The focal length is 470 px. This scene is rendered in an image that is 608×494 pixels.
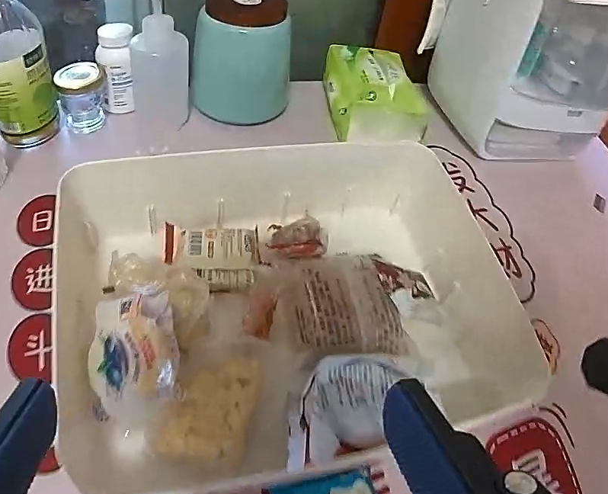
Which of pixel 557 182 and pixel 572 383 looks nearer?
pixel 572 383

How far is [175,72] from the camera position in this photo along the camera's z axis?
0.447 metres

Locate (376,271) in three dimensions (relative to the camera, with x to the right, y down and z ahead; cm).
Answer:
(5.7, 1.8, 36.6)

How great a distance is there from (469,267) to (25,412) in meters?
0.346

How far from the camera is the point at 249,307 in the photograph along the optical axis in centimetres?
35.3

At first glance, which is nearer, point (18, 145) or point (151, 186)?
point (151, 186)

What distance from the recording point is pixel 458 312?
386mm

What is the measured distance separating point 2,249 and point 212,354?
22.5 cm

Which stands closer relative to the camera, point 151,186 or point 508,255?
point 151,186

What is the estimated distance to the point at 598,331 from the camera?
1.428ft

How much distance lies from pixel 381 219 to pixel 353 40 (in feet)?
1.009

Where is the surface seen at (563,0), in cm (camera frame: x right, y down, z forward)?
(27.6, -24.4, 37.6)

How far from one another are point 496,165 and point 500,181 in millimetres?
30

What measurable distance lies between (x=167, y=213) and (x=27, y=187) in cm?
16.4

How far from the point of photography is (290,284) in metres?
0.353

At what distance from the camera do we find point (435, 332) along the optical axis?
1.291 feet

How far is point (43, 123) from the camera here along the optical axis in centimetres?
43.0

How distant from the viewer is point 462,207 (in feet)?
1.222

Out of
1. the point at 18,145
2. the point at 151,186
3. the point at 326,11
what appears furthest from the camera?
the point at 326,11

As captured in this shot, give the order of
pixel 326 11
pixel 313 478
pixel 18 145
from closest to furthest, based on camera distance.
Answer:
pixel 313 478 → pixel 18 145 → pixel 326 11

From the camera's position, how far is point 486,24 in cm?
46.4

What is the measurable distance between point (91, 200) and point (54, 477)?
216 mm

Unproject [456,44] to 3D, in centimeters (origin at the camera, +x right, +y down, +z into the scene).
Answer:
(19.8, -24.7, 52.4)
